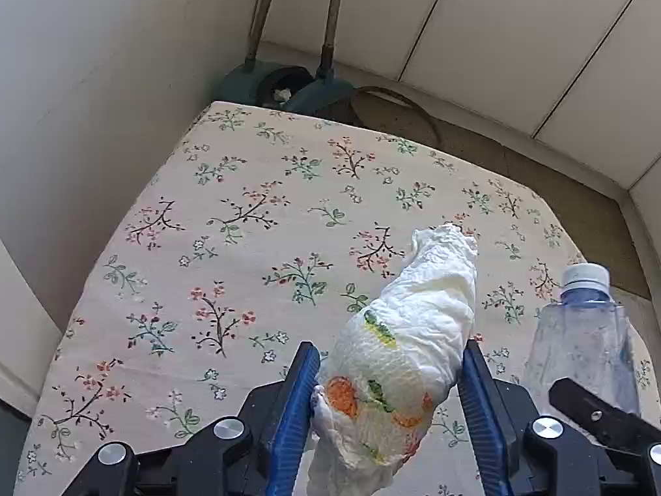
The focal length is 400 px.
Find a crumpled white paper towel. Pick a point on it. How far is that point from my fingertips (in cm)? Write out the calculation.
Where the fingertips would meet: at (389, 360), depth ~ 13.1 cm
Crumpled white paper towel: at (402, 362), depth ~ 9.7 cm
Forward = object depth - fingertip depth = 9.7 - 13.1 = -3.4 cm
Right of the fingertips ~ 0.3 cm
Down from the fingertips ~ -0.8 cm
Total distance = sqrt(forward**2 + right**2 + down**2) = sqrt((-3.4)**2 + 0.3**2 + (-0.8)**2) = 3.5 cm
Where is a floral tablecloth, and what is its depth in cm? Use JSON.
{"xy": [210, 285], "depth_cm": 29.5}
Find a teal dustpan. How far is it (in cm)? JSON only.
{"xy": [287, 88], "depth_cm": 77.7}
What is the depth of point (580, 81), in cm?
89.1
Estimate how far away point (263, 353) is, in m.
0.283
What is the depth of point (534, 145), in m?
1.091
